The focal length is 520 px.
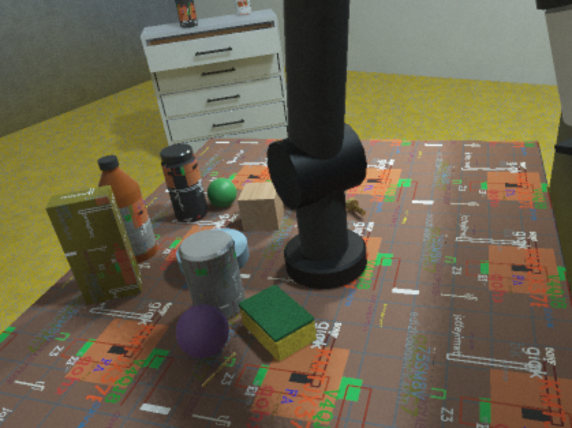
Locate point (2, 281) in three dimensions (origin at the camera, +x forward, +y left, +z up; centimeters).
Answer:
(199.0, 108.0, -25.8)

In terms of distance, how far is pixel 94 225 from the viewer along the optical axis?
72.9 cm

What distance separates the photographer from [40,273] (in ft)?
6.580

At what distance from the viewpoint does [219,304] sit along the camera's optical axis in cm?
70.1

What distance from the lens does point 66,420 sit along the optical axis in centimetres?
60.2

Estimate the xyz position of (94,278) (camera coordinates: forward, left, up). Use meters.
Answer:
(0.770, 0.282, -0.096)

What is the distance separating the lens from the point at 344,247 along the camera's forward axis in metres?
0.758

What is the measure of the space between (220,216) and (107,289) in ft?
0.878

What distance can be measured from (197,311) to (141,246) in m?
0.267

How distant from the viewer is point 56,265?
2.042 metres

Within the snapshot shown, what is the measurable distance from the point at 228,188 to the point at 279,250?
189mm

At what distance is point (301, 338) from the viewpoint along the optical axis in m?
0.643

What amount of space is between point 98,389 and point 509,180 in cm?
77.5

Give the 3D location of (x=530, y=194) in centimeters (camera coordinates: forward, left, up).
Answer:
(90.6, -43.3, 3.5)

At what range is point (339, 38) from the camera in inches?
22.69

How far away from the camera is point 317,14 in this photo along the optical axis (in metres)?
0.551
